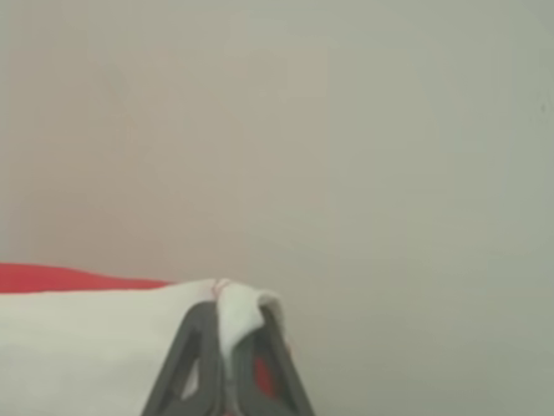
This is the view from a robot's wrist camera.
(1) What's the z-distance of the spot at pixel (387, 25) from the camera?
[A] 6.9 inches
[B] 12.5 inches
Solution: B
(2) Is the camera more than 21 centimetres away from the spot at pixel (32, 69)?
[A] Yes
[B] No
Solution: A
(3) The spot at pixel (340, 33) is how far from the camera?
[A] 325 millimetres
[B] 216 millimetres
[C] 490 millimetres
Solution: A
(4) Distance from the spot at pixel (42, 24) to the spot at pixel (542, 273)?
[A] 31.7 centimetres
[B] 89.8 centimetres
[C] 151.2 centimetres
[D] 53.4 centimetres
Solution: A
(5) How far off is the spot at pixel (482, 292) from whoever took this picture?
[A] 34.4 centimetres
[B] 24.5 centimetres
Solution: A
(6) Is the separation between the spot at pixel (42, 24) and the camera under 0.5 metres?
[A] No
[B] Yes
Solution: B
